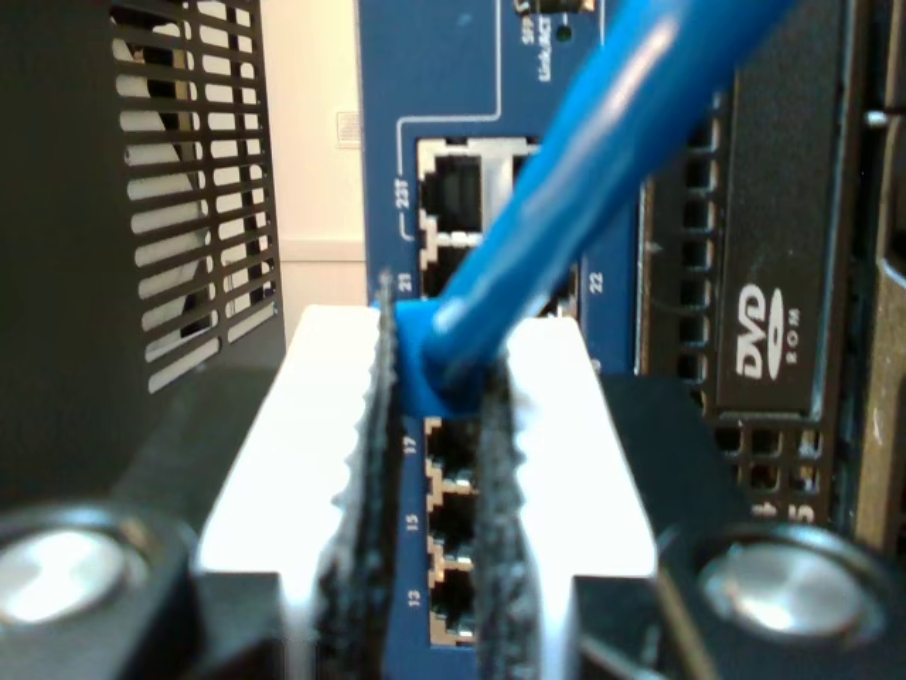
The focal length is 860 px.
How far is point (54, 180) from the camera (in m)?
0.31
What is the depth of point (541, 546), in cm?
6.6
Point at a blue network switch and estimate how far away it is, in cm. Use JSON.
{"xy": [467, 78], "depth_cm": 13.1}
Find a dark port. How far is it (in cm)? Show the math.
Position in the image: (450, 190)
Endpoints: (450, 156), (450, 231)
Size in the image = 231 - 156 = 75 px
True size ≈ 1.2 cm
Distance = focal length × true size / size in the image = 860 × 1.2 / 75 = 13.8 cm
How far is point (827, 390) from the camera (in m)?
0.13
